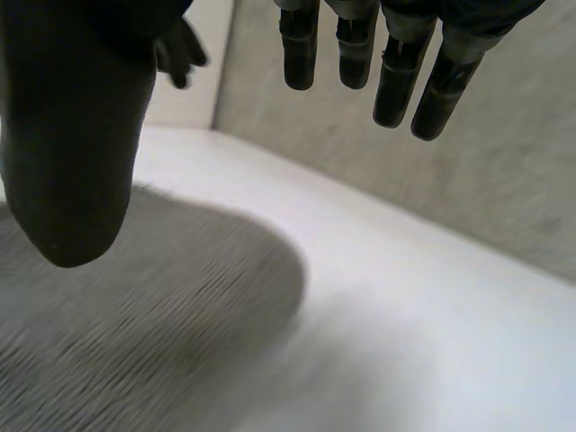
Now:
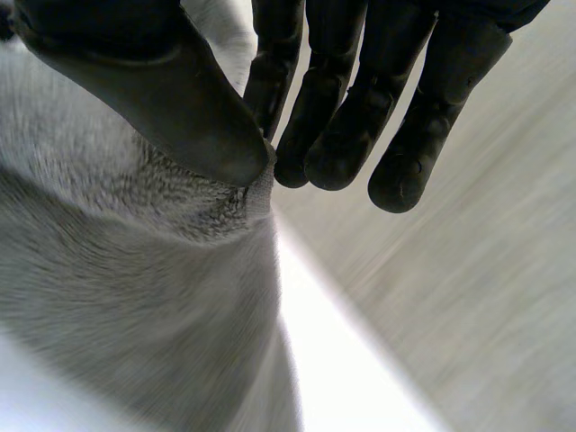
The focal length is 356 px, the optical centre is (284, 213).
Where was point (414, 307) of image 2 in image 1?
[484, 178]
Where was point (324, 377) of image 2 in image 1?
[431, 264]
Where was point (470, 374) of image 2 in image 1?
[573, 213]
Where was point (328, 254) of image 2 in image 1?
[373, 174]
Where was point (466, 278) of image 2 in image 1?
[526, 122]
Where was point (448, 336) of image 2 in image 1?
[532, 187]
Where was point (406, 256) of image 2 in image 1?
[454, 134]
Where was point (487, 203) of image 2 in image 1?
[517, 40]
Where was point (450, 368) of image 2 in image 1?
[549, 218]
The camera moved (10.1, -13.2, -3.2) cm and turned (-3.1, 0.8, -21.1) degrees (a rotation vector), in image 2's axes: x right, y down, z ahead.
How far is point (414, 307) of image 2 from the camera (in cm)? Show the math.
Match in image 1: (484, 178)
Lens distortion: small
Corrected for the turn = (484, 178) rotated by (3.1, -0.8, 21.1) degrees = (481, 232)
Disparity in y = 232 - 307 = -75 px
Pixels from centre = 232 - 213 = 19 px
Depth = (focal length * move down - pixels from centre * move ahead) / disparity = (356 * (-13.2) - 19 * (-3.2)) / (-75) = (-4699.2 - (-60.8)) / (-75) = -4638.4 / (-75) = 61.8 cm
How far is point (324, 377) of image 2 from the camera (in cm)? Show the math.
Match in image 1: (431, 264)
Lens distortion: small
Corrected for the turn = (431, 264) rotated by (3.1, -0.8, 21.1) degrees = (400, 292)
Disparity in y = 292 - 377 = -85 px
Pixels from centre = 292 - 213 = 79 px
Depth = (focal length * move down - pixels from centre * move ahead) / disparity = (356 * (-13.2) - 79 * (-3.2)) / (-85) = (-4699.2 - (-252.8)) / (-85) = -4446.4 / (-85) = 52.3 cm
